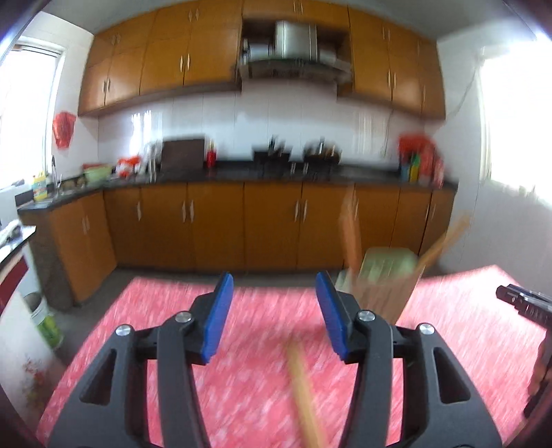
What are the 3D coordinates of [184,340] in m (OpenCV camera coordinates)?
(-0.033, 0.042, 0.064)

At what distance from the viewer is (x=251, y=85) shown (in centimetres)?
163.9

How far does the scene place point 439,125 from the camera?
5.176 ft

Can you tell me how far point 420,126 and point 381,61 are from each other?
3.226 feet

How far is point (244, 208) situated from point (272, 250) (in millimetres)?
372

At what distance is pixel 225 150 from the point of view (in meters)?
1.82

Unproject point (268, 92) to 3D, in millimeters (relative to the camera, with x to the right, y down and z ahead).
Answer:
(-61, -1216, 1674)

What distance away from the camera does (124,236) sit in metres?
1.41

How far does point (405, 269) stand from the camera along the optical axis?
31.1cm

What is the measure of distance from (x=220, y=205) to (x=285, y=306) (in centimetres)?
109.1

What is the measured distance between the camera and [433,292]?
1.413 feet

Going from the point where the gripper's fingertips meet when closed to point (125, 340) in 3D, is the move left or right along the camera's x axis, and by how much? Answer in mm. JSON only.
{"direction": "left", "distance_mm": 57}

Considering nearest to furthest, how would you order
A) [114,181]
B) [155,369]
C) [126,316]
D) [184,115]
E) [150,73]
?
[155,369] → [126,316] → [150,73] → [114,181] → [184,115]

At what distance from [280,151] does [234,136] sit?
606mm

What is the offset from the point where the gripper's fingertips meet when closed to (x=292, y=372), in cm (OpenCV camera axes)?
(2.6, 18.8, 13.4)

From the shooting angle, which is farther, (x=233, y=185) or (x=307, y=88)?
(x=307, y=88)

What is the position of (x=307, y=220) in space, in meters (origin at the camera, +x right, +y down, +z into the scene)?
(0.229, -0.031, 1.483)

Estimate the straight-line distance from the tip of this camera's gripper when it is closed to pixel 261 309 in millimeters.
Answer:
309

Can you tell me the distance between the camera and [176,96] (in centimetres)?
153.1

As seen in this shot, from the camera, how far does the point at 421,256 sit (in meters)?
1.68

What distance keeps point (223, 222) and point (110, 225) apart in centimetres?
101.1

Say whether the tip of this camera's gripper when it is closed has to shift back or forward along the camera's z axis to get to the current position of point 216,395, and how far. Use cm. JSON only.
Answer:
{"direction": "forward", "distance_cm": 8.7}

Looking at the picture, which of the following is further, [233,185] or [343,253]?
[343,253]

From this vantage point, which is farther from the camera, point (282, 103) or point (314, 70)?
point (282, 103)

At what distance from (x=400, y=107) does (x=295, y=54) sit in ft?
3.54

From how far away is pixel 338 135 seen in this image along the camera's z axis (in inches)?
72.66

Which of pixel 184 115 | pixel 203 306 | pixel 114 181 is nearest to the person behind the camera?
pixel 203 306
